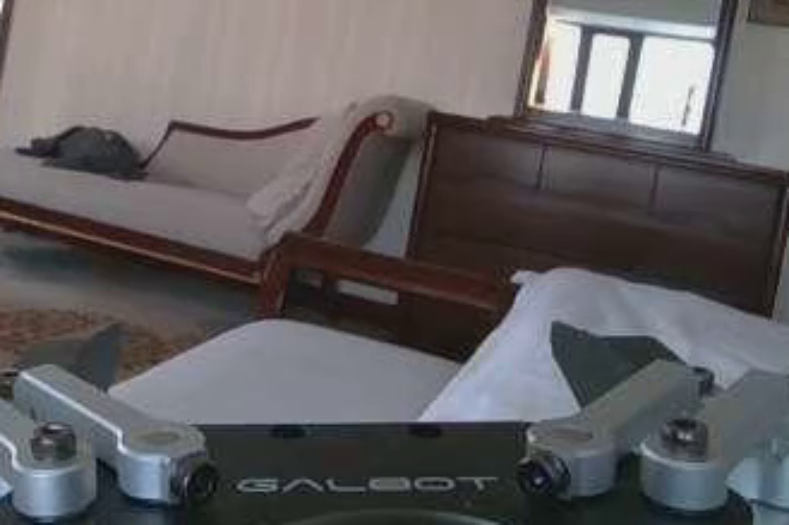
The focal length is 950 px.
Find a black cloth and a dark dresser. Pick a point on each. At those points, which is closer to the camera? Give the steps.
Black cloth: pixel (87, 149), depth ≈ 386.5 cm
Dark dresser: pixel (514, 195), depth ≈ 317.6 cm
Comparison: 317.6 < 386.5
Closer to the camera: dark dresser
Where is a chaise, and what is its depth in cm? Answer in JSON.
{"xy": [264, 202], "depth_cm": 340.0}
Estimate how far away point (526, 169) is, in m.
3.170
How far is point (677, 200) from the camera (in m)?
3.010
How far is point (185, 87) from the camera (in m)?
4.116
